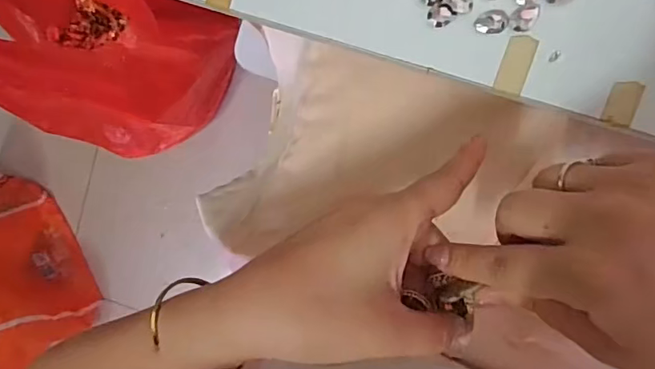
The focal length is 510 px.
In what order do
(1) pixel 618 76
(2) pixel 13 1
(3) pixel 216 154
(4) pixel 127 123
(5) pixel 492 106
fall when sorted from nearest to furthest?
(1) pixel 618 76, (5) pixel 492 106, (2) pixel 13 1, (4) pixel 127 123, (3) pixel 216 154

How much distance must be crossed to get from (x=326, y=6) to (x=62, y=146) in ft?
2.467

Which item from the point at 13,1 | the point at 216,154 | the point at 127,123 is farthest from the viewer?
the point at 216,154

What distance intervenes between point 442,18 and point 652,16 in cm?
10.8

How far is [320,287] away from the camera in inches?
8.34

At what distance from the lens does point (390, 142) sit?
0.368m

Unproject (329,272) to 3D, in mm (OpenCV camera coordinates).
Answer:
(1, 36, 213)

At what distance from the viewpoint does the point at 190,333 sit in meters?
0.234

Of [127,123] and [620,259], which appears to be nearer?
[620,259]

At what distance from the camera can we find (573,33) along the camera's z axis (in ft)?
0.909

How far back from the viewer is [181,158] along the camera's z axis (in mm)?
875

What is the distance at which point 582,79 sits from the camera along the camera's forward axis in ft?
0.913

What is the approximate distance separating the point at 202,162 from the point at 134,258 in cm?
21.1

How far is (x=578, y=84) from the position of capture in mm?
279

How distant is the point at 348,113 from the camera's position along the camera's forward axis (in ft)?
1.264

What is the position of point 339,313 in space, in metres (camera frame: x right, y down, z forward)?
(0.005, 0.054, 0.216)

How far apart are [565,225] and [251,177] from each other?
1.187 ft

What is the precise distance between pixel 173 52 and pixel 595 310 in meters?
0.603

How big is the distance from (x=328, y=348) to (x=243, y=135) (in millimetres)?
671

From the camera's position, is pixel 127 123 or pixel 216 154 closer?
pixel 127 123

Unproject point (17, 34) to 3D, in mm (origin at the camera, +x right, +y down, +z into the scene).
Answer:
(-413, -200, 664)

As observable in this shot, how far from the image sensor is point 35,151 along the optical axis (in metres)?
0.909

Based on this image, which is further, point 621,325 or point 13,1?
point 13,1
